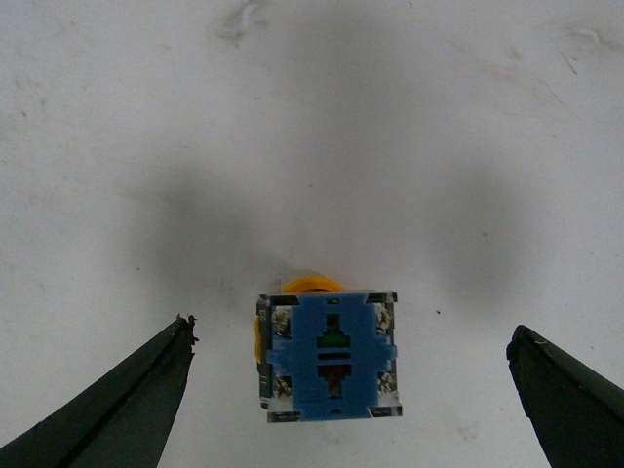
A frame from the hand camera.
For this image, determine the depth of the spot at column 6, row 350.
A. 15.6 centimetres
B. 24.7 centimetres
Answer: A.
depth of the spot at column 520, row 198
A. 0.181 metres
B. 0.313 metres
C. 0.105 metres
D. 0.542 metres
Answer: A.
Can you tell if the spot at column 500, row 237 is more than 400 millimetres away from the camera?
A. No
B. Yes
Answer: A.
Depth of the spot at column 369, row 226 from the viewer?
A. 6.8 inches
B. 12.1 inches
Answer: A.
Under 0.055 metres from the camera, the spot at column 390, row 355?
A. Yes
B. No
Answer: B.
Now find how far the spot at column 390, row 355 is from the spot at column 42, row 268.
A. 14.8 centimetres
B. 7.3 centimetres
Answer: A.
